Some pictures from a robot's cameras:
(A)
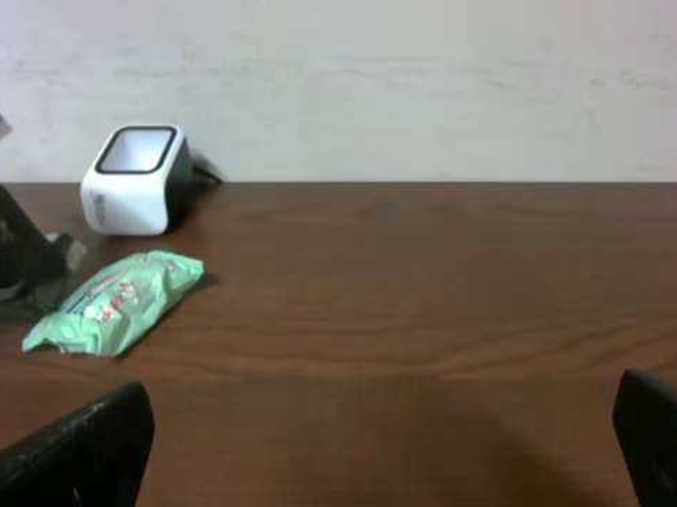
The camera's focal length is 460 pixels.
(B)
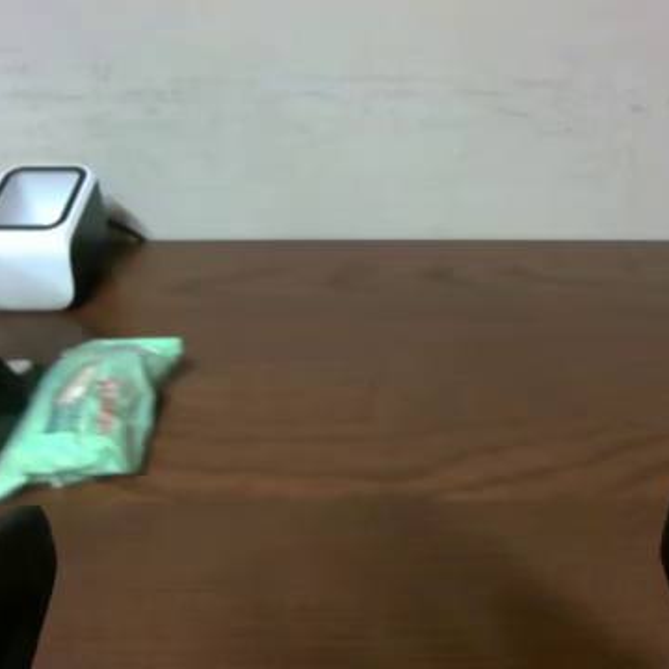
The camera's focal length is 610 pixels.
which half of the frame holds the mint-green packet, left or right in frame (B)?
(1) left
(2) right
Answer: (1) left
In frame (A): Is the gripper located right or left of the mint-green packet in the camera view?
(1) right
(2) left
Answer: (1) right
